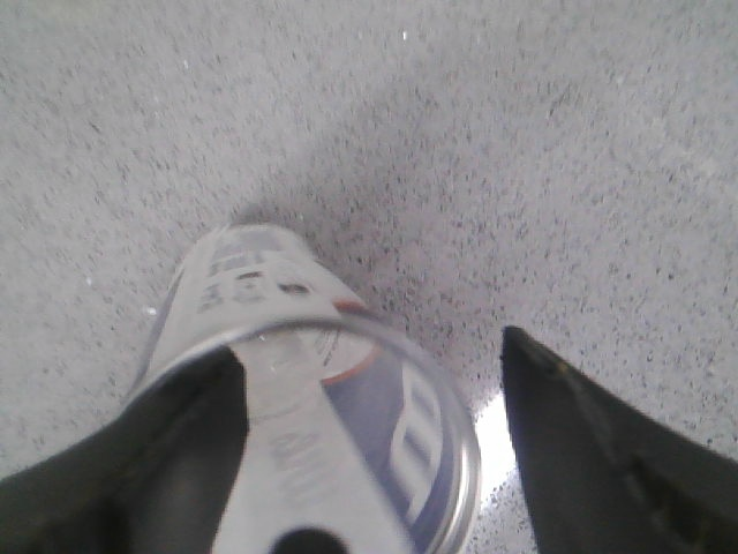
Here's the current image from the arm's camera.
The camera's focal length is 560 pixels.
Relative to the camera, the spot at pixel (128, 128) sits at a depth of 14 inches.
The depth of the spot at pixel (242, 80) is 14 inches.
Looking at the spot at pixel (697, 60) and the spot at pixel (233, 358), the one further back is the spot at pixel (697, 60).
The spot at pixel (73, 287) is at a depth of 13 inches.
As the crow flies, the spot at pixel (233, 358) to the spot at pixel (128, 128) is 11 inches.
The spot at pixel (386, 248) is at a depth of 13 inches.
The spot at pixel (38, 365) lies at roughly 12 inches from the camera.
